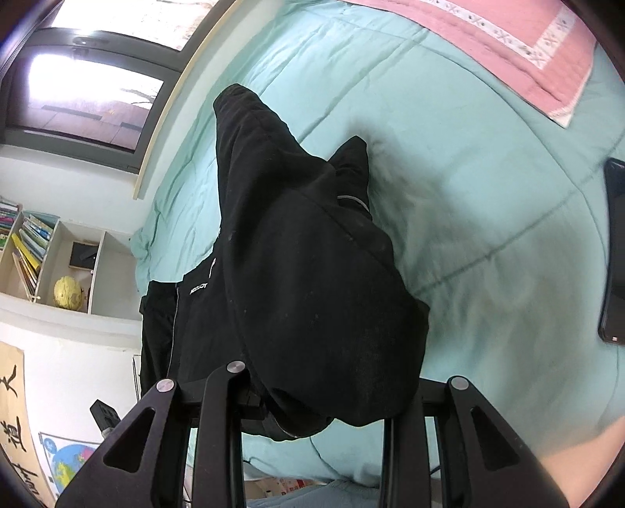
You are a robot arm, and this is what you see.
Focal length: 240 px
range to pixel column 403, row 80 ... 230 millimetres
pixel column 234, row 290 distance from viewpoint ... 84 millimetres
estimated depth of pixel column 183, row 199 ... 870 millimetres
range to pixel column 427, row 79 ... 204 millimetres
distance from camera to pixel column 462, row 233 ... 172 millimetres
distance pixel column 462, row 233 to pixel column 449, row 211 ... 24 millimetres
